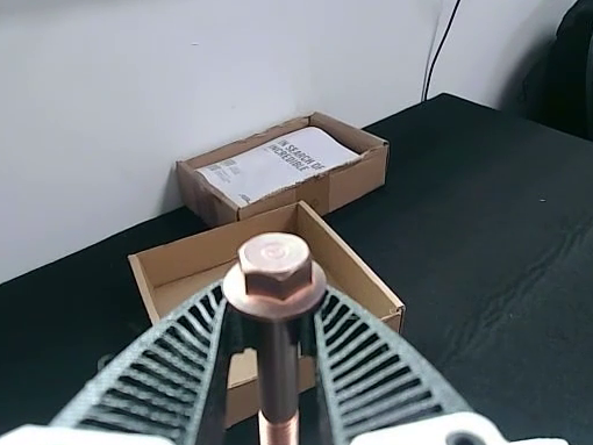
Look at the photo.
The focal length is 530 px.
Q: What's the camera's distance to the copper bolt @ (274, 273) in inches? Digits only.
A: 4.1
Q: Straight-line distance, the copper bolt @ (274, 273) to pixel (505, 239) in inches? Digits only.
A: 17.5
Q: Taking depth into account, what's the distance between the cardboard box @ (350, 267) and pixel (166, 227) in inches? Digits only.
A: 7.8
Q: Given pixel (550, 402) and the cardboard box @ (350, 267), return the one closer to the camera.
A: pixel (550, 402)
